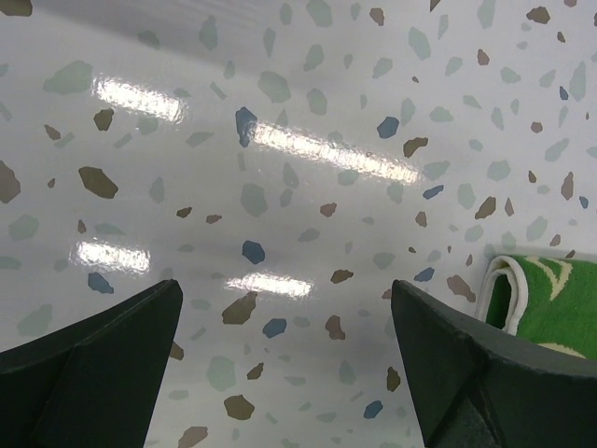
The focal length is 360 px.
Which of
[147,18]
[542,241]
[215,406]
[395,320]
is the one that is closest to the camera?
[395,320]

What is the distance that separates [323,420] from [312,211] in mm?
146

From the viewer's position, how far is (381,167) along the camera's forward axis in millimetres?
232

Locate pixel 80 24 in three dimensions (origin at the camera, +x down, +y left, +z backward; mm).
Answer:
(-101, 112, -179)

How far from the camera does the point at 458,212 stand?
251 millimetres

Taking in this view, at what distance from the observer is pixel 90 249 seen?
19.6cm

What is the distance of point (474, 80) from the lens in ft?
0.783

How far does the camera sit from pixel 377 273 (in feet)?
0.797

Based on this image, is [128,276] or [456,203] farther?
[456,203]

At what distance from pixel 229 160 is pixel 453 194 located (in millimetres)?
152

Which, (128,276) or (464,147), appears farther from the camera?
(464,147)

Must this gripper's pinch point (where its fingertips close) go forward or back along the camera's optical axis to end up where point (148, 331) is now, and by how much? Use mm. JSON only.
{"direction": "back", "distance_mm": 31}

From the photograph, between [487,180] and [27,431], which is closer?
[27,431]

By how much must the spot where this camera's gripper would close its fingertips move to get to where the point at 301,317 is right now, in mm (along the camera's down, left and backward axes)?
(34, -6, -86)

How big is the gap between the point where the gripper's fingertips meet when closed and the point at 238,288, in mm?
80

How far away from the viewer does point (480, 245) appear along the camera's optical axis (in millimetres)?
261

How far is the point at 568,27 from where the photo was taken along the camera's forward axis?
0.251 meters

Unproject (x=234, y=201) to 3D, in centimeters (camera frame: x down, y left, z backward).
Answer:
(-1.5, 4.1, -21.2)

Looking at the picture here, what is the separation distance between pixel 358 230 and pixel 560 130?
0.560 ft

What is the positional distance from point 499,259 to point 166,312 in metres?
0.230

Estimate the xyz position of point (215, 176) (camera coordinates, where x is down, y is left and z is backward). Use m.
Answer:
(-0.029, 0.051, -0.207)

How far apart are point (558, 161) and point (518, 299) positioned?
0.356ft

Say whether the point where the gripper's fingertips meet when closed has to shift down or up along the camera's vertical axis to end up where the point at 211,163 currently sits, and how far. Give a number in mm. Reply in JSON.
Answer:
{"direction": "up", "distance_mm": 60}

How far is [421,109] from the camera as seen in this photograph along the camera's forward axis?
23.2 cm

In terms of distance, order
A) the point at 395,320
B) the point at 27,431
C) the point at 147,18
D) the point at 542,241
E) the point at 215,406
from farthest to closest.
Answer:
the point at 542,241 → the point at 215,406 → the point at 147,18 → the point at 395,320 → the point at 27,431

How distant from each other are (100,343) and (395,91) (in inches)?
8.17

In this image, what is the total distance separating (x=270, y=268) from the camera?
0.224 meters
